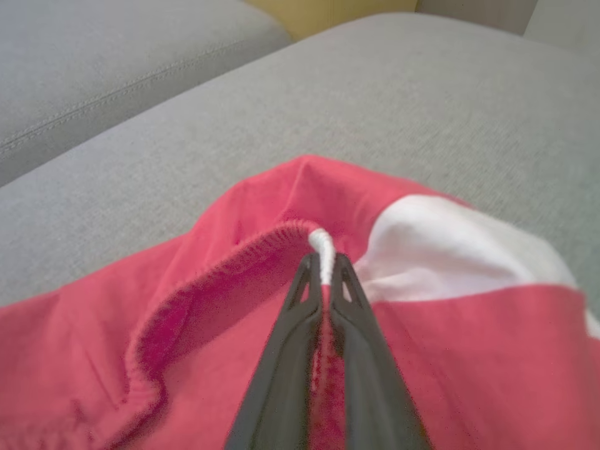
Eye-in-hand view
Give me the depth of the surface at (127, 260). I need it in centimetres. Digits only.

13.3

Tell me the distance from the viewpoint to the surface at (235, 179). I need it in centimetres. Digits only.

18.0

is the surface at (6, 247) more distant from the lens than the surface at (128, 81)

No

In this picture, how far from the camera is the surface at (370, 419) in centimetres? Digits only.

5.3

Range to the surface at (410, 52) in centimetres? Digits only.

30.0

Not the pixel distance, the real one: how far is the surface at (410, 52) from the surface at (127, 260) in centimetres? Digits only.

31.0

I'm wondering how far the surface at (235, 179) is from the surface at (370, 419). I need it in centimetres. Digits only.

15.0

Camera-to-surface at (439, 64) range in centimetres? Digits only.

27.8

